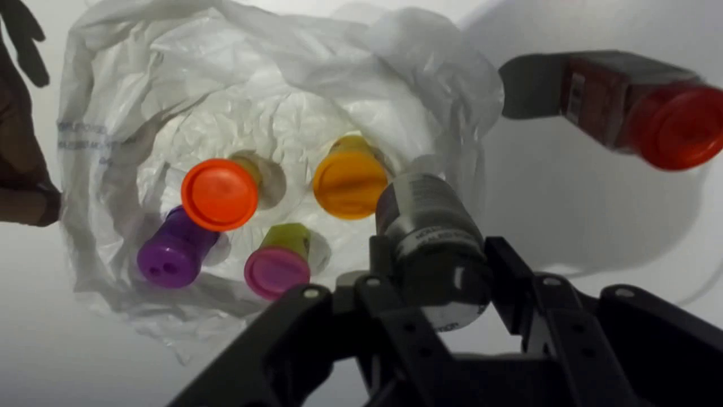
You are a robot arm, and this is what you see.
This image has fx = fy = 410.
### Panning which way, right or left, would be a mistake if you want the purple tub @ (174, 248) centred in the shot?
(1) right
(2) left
1

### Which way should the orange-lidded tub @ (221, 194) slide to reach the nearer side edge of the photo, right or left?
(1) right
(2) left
2

